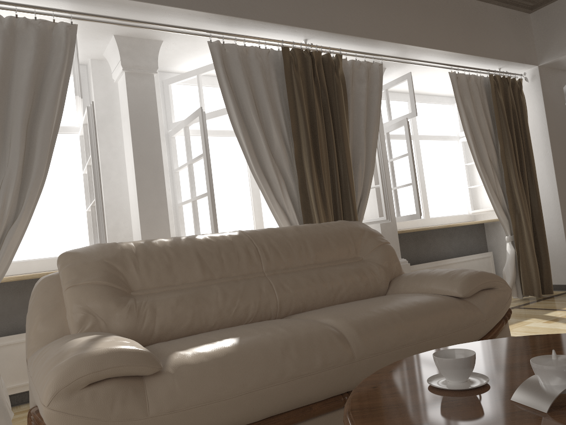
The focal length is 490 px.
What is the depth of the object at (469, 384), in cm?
123.9
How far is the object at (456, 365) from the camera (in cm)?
124.6
